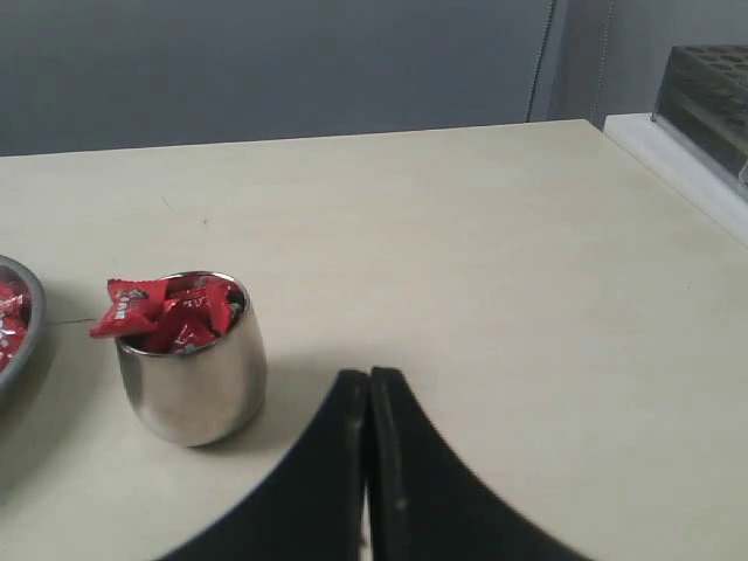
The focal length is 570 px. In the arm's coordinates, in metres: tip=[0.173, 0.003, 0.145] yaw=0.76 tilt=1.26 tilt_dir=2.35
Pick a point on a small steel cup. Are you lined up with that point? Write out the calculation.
Small steel cup: pixel (193, 397)
Where the gripper would land, going straight down: below the image
Offset right in the image ≈ -0.090 m
Offset up in the image ≈ 0.106 m
Image right, in the arm's axes = (cos(yaw), sin(yaw)) = (cos(0.76), sin(0.76)) = (0.725, 0.689)
Image up, in the arm's axes = (-sin(yaw), cos(yaw)) = (-0.689, 0.725)
Move = offset right · image right + offset up · image up = -0.090 · (0.725, 0.689) + 0.106 · (-0.689, 0.725) = (-0.138, 0.015) m
New position = tip + move = (0.173, 0.003) + (-0.138, 0.015) = (0.035, 0.018) m
Length of the move = √((-0.138)² + 0.015²) = 0.139 m
Lined up (within 0.02 m)? 0.139 ≥ 0.02, so no
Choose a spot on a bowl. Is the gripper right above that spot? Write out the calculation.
Bowl: pixel (32, 283)
Where the gripper would land, going straight down: below the image
Offset right in the image ≈ -0.223 m
Offset up in the image ≈ 0.212 m
Image right, in the arm's axes = (cos(yaw), sin(yaw)) = (cos(0.76), sin(0.76)) = (0.725, 0.689)
Image up, in the arm's axes = (-sin(yaw), cos(yaw)) = (-0.689, 0.725)
Move = offset right · image right + offset up · image up = -0.223 · (0.725, 0.689) + 0.212 · (-0.689, 0.725) = (-0.308, 0.000) m
New position = tip + move = (0.173, 0.003) + (-0.308, 0.000) = (-0.135, 0.003) m
Length of the move = √((-0.308)² + 0.000²) = 0.308 m
Lined up (within 0.02 m)? 0.308 ≥ 0.02, so no
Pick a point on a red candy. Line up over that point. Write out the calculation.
Red candy: pixel (133, 312)
Where the gripper would land, going straight down: below the image
Offset right in the image ≈ -0.114 m
Offset up in the image ≈ 0.124 m
Image right, in the arm's axes = (cos(yaw), sin(yaw)) = (cos(0.76), sin(0.76)) = (0.725, 0.689)
Image up, in the arm's axes = (-sin(yaw), cos(yaw)) = (-0.689, 0.725)
Move = offset right · image right + offset up · image up = -0.114 · (0.725, 0.689) + 0.124 · (-0.689, 0.725) = (-0.168, 0.011) m
New position = tip + move = (0.173, 0.003) + (-0.168, 0.011) = (0.005, 0.014) m
Length of the move = √((-0.168)² + 0.011²) = 0.168 m
Lined up already (within 0.02 m)? 0.168 ≥ 0.02, so no
